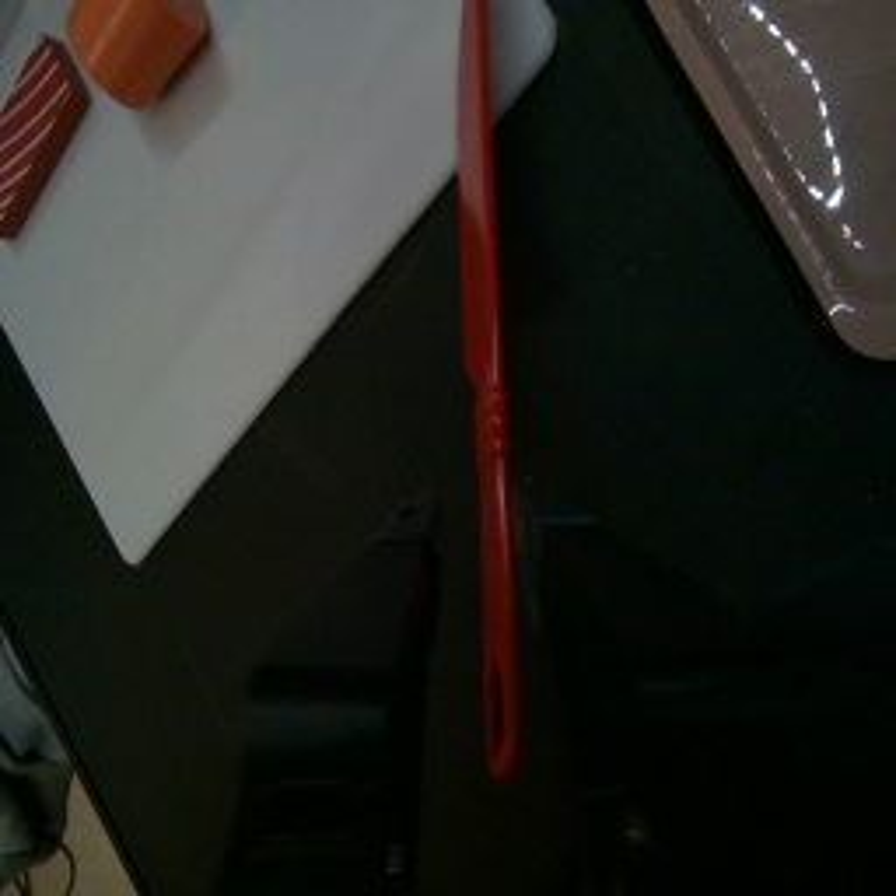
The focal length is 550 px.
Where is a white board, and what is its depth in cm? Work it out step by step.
Location: (264, 281)
Edges: (87, 115), (335, 315)
Apparent size = √((335 − 87)² + (315 − 115)²) = 319 px
True size ≈ 14.2 cm
Depth = focal length × true size / apparent size = 550 × 14.2 / 319 = 24.5 cm
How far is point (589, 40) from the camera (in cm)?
18.1
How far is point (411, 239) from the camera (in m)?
0.21
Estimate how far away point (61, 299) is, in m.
0.26
